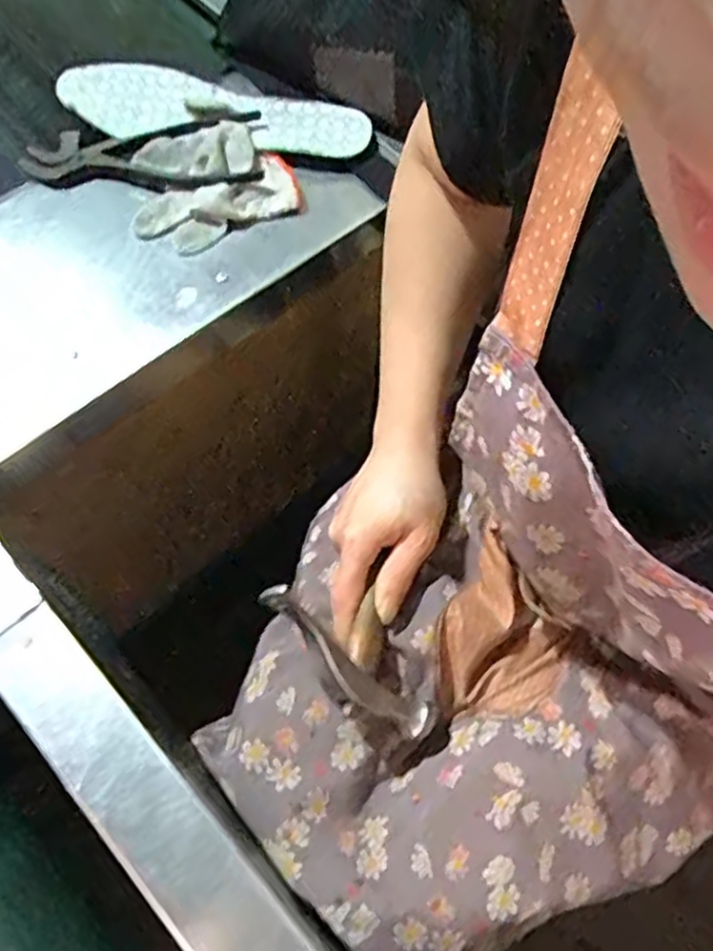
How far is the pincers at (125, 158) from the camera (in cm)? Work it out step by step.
Edges: (19, 167), (253, 138)
Real size ~ 19.3 cm
Size in the image = sqrt((253 - 19)**2 + (167 - 138)**2) = 236 px
Focal length ~ 720 px
Distance from the camera = focal length * real size / size in the image = 720 * 19.3 / 236 = 58.9 cm
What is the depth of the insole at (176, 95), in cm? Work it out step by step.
Edges: (54, 93), (371, 121)
Real size ~ 26.9 cm
Size in the image = sqrt((371 - 54)**2 + (121 - 93)**2) = 318 px
Distance from the camera = focal length * real size / size in the image = 720 * 26.9 / 318 = 60.9 cm
